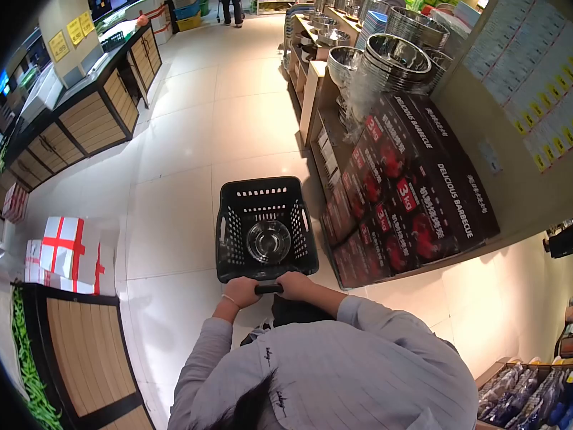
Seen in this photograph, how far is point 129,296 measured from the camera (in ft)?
4.026

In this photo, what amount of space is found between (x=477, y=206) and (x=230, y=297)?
0.669 m

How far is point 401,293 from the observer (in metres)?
1.390

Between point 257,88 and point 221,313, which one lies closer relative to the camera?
point 221,313

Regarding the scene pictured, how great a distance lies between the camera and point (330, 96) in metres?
1.138

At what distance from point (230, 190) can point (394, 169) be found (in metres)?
0.762

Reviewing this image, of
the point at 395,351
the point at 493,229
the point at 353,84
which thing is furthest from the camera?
the point at 353,84

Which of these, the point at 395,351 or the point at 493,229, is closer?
the point at 395,351

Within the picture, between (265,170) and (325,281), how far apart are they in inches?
36.06

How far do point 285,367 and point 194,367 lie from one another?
215 millimetres

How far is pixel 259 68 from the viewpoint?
198.6 cm

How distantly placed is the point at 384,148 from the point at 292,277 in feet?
1.505

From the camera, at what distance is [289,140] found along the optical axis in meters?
1.766

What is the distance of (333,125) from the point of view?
1270 millimetres

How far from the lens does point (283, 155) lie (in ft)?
5.641

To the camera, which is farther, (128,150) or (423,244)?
(128,150)

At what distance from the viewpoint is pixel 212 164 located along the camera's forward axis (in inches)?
64.94

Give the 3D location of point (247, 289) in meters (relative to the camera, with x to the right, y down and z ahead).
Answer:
(-0.101, 0.187, 0.537)

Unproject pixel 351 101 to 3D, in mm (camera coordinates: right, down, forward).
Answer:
(247, -454, 775)

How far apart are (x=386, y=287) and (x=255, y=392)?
1455 millimetres

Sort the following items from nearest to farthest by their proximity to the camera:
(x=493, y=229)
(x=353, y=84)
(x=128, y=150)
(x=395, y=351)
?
(x=395, y=351) < (x=493, y=229) < (x=353, y=84) < (x=128, y=150)

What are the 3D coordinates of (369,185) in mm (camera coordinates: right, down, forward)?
(294, -106, 747)

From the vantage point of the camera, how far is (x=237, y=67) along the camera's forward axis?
197.4cm
